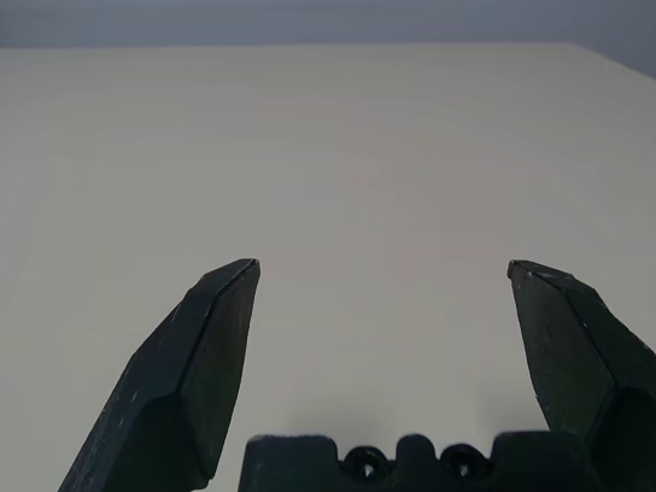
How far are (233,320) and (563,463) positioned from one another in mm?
66

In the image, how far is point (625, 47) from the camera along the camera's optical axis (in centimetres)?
70.1

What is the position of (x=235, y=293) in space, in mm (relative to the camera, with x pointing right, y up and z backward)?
(-20, -10, -103)

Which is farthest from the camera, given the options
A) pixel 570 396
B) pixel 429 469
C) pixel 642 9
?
pixel 642 9

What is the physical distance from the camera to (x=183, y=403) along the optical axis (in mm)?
77

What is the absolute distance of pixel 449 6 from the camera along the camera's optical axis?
67.4 cm

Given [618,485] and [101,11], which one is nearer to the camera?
[618,485]

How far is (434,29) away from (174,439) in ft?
2.39

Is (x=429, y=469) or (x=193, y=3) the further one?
(x=193, y=3)

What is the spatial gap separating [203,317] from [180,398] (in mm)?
17

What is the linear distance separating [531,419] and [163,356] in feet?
0.47

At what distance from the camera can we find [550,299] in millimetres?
98

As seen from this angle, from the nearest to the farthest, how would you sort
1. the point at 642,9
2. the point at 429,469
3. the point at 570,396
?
1. the point at 429,469
2. the point at 570,396
3. the point at 642,9

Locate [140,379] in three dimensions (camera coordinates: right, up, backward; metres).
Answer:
(-0.030, -0.021, -0.077)

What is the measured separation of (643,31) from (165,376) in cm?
85.8

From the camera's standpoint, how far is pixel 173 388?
76mm

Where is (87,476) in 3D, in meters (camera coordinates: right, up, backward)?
(-0.032, -0.031, -0.064)

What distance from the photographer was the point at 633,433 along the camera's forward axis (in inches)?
2.98

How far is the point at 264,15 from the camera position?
68.5 centimetres

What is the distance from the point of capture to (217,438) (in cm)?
9.2

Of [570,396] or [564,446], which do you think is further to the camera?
[570,396]

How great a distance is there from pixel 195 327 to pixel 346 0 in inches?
27.29

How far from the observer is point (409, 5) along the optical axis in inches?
26.53
